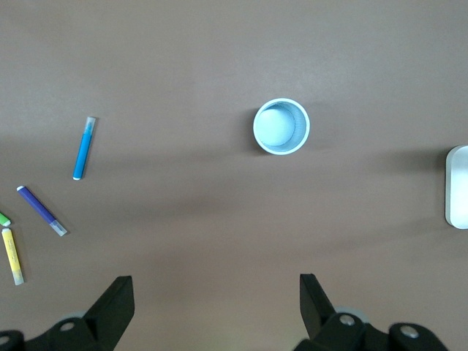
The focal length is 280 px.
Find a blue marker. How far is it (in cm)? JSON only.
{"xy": [85, 144], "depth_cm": 55.8}
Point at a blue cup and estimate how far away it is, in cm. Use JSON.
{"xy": [281, 123], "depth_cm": 54.0}
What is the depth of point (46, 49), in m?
0.531
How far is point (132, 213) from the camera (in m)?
0.597
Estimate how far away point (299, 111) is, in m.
0.466
